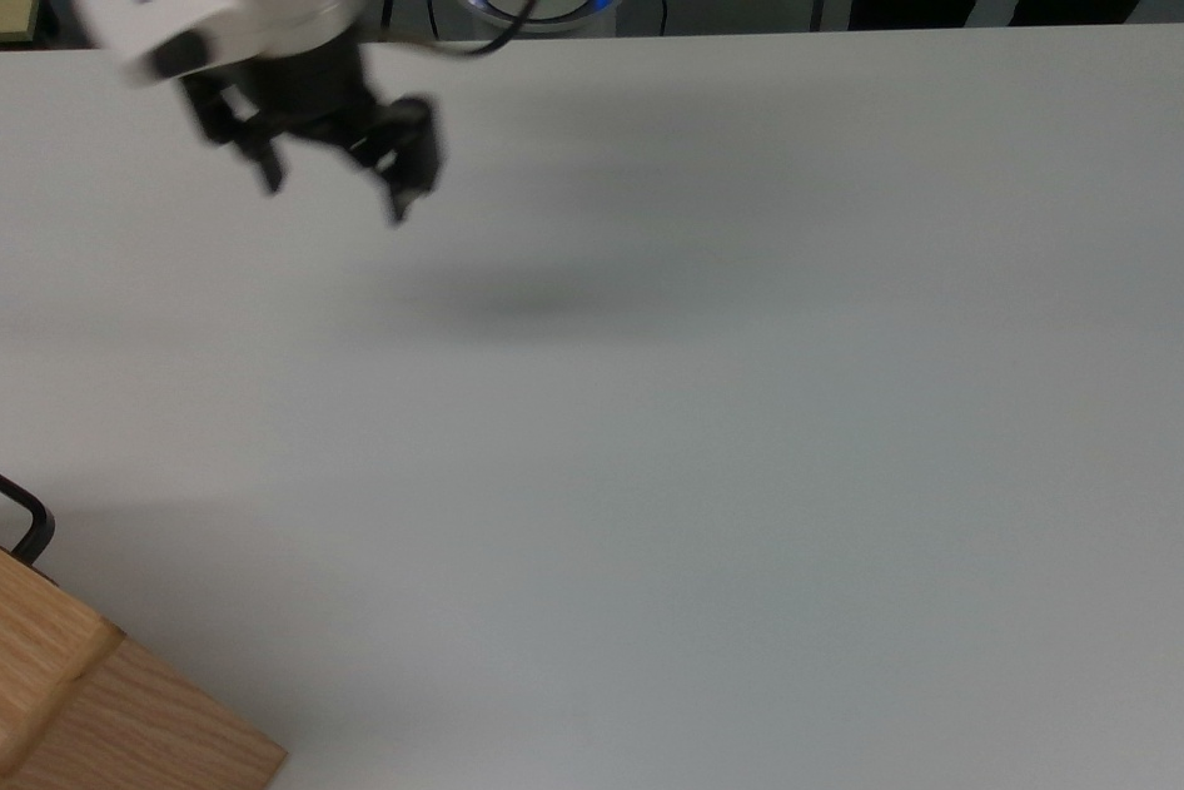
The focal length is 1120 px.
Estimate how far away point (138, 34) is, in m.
0.50
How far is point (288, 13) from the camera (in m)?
0.52
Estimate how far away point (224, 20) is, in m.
0.51
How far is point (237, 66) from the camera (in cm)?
55.8
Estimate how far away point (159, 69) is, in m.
0.52
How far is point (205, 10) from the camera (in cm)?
49.9
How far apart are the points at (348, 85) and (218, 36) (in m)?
0.08
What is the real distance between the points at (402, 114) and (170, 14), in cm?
13.9
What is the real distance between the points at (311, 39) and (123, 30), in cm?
8.2
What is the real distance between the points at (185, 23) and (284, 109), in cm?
8.2
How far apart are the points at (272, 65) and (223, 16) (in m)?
0.05
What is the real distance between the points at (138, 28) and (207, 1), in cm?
3.4
